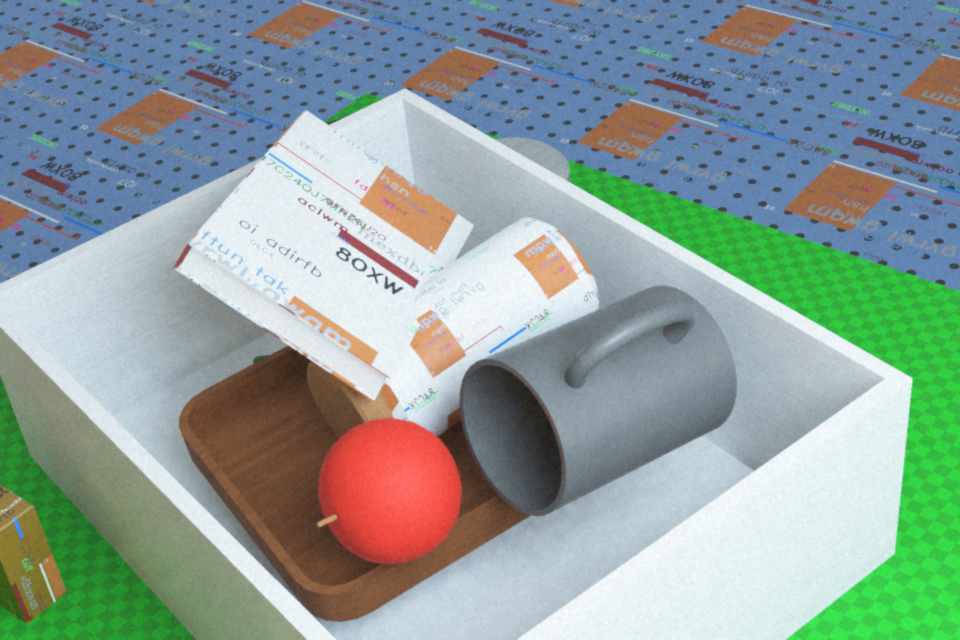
What is the depth value of the surface at (x=266, y=487)? Roughly is fine.

Roughly 845 mm.

Give the depth of the surface at (x=837, y=497) relative to the camera. Roughly is fine.

Roughly 747 mm.

Distance of the book at (x=327, y=252) from the lens? Roughly is fine.

Roughly 816 mm.

